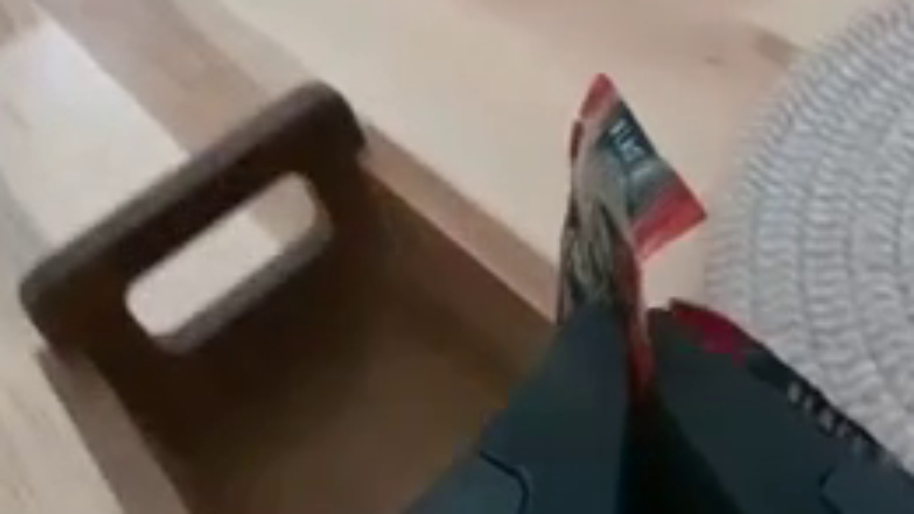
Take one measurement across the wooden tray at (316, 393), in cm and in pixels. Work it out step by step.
Real size ≈ 7.6 cm
Opposite edges: (116, 483), (441, 185)
Size in pixels = √((441 − 116)² + (483 − 185)²) = 441 px
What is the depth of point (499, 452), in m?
0.075
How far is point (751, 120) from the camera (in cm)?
27.3
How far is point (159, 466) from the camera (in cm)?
18.5
